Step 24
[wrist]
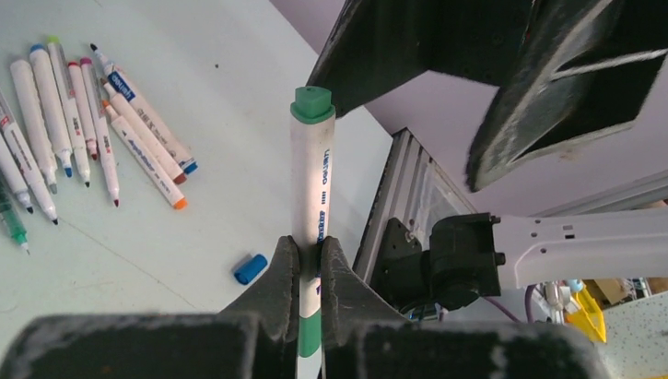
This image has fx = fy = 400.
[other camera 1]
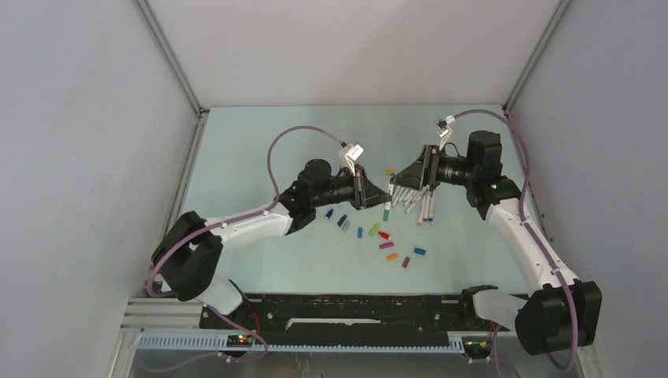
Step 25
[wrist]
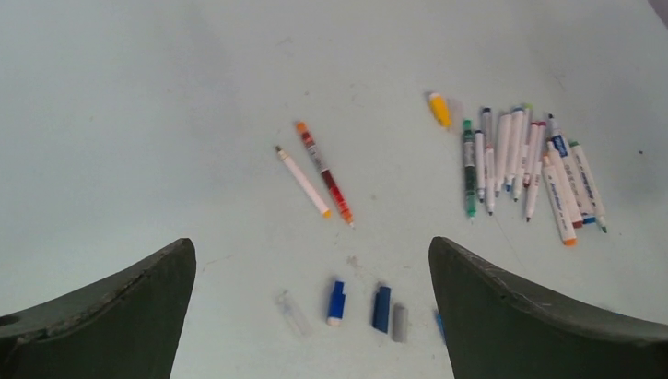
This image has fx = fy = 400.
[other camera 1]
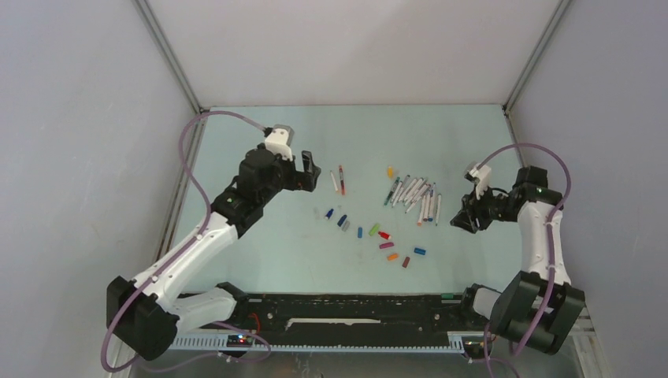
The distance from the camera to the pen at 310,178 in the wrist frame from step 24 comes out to 115 mm.
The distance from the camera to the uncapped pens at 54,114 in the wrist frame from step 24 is 290 mm.
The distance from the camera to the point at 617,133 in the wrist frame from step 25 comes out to 517 mm.
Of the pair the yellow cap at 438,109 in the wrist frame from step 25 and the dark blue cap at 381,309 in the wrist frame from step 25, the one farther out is the yellow cap.
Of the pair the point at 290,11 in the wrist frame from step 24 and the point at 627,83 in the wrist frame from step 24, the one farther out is the point at 290,11 in the wrist frame from step 24.
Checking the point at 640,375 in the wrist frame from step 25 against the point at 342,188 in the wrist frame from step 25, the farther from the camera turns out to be the point at 342,188 in the wrist frame from step 25.
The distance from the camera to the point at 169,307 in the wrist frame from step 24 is 305 mm.
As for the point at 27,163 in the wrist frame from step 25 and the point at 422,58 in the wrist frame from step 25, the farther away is the point at 422,58 in the wrist frame from step 25.
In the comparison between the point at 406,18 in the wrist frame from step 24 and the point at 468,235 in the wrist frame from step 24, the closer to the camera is the point at 406,18 in the wrist frame from step 24.
